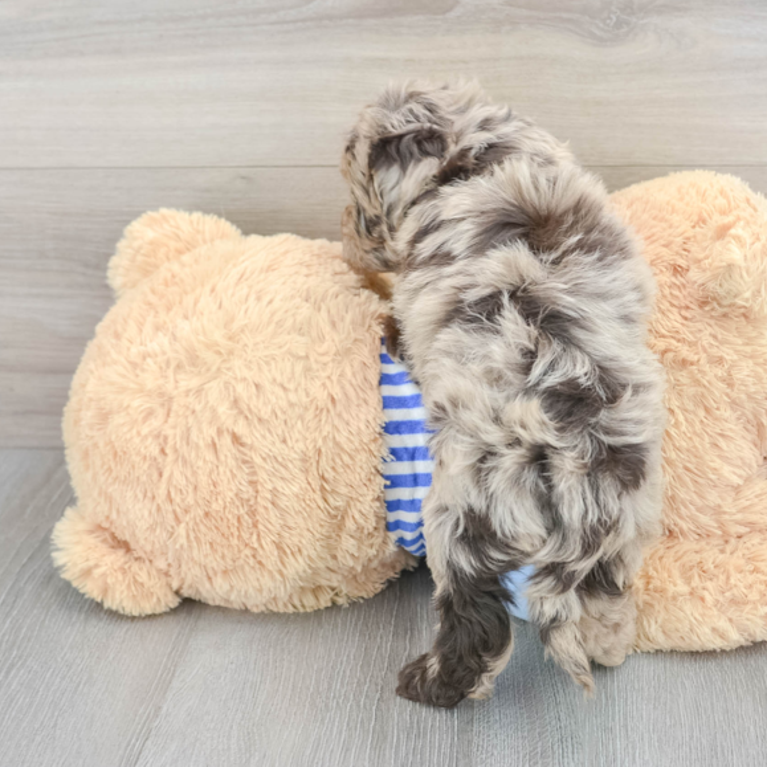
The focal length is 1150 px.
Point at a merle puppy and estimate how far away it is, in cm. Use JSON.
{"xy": [511, 375], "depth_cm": 63.1}
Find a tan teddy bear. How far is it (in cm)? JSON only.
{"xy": [745, 451], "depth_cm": 75.5}
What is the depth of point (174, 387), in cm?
76.0
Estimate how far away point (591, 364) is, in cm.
64.0
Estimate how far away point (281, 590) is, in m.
0.766
